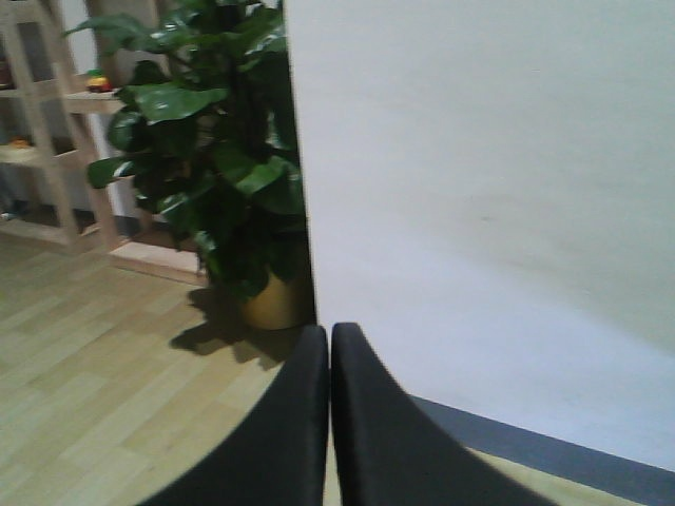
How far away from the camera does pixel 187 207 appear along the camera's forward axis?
4.849 ft

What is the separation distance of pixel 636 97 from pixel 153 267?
1999 millimetres

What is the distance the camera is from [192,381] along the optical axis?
5.419 ft

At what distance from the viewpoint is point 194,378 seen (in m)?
1.66

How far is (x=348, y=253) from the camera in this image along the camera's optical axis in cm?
128.3

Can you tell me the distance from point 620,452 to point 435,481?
131.4cm

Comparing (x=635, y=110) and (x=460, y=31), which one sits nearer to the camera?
(x=635, y=110)

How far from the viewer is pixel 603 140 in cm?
91.0

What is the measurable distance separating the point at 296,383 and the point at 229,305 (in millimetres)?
2030

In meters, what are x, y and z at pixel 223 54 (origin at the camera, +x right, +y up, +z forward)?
(-0.290, 0.488, 1.461)

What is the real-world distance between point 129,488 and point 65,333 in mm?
875

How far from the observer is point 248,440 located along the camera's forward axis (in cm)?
7.4

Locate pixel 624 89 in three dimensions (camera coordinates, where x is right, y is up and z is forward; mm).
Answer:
(487, 231, 867)

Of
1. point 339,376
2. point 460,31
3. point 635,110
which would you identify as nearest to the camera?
point 339,376

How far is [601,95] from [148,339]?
5.304ft

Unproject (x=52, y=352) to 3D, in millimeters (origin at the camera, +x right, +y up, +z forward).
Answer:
(-966, -433, 1852)

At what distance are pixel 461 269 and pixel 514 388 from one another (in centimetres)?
31.0

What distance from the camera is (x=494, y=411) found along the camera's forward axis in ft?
4.12

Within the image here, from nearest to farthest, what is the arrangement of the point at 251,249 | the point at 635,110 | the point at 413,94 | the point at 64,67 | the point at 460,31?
the point at 635,110 < the point at 460,31 < the point at 413,94 < the point at 251,249 < the point at 64,67

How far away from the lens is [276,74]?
136.4cm

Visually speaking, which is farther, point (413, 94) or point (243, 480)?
point (413, 94)

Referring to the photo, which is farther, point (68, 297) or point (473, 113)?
point (68, 297)

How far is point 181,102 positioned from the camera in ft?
4.04
